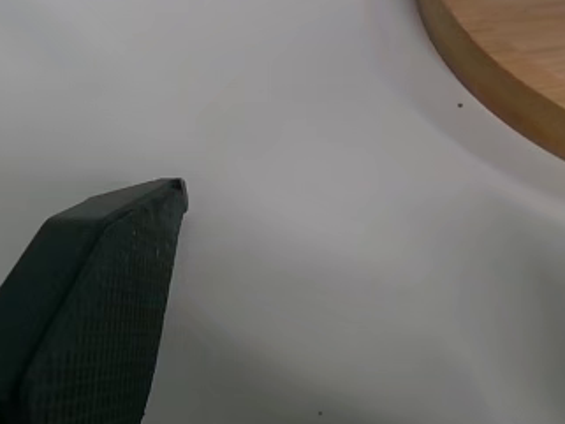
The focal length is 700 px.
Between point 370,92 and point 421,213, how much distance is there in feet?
0.122

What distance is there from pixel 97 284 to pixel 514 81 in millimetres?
107

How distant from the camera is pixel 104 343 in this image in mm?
76

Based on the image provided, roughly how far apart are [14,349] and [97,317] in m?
0.011

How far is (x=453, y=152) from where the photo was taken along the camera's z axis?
0.151 metres

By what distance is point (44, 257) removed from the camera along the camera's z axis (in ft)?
0.244

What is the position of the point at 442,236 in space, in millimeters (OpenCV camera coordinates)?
(32, 5, 136)

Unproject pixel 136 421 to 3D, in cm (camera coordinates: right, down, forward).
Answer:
(-1.7, 2.4, 8.4)

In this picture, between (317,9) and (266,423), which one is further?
(317,9)

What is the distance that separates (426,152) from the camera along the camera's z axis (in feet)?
0.494

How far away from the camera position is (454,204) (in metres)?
0.142

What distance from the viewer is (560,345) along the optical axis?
0.398 feet

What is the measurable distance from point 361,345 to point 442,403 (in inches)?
0.65

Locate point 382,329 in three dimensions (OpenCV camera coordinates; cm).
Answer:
(1.8, 2.1, 12.2)

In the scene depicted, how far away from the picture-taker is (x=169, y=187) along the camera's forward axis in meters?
0.103

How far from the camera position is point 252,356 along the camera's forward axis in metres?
0.117

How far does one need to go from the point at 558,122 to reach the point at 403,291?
53mm

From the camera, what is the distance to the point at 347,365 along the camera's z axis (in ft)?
0.387

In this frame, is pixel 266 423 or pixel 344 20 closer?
pixel 266 423

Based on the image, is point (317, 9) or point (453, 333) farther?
point (317, 9)

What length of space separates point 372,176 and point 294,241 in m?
0.025
